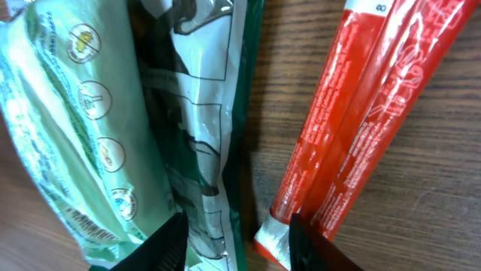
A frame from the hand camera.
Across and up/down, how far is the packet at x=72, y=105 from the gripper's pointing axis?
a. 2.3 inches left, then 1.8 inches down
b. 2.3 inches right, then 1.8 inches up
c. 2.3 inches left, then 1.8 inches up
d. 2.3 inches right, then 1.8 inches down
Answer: c
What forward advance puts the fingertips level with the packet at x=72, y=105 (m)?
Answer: 0.009 meters.
